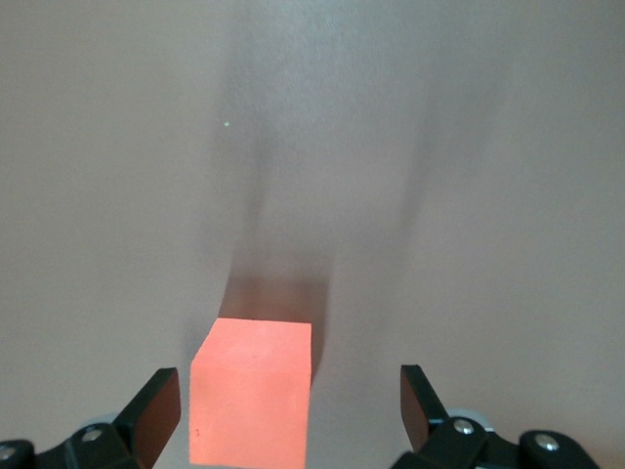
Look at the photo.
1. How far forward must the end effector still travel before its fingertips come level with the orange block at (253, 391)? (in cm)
It's 2.1 cm.
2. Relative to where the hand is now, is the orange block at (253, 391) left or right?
From what I can see, left.
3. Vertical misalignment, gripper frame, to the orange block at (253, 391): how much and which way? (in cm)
Looks like 2.0 cm down.
